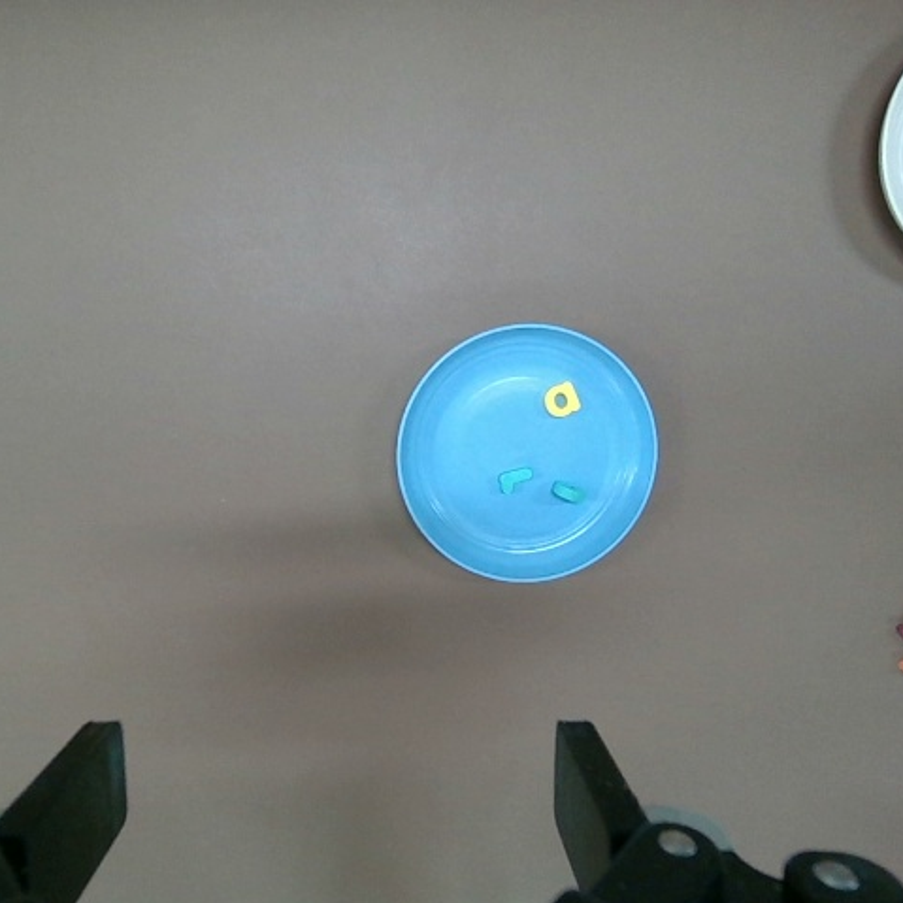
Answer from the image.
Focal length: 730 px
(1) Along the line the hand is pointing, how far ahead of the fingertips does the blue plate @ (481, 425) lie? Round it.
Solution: Approx. 41 centimeters
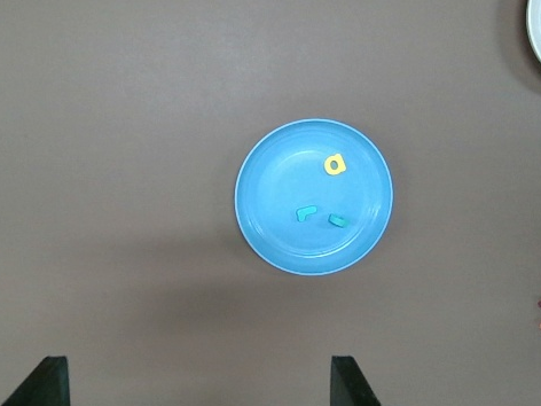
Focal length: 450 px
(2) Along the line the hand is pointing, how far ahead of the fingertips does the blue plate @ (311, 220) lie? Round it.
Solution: Approx. 41 centimeters
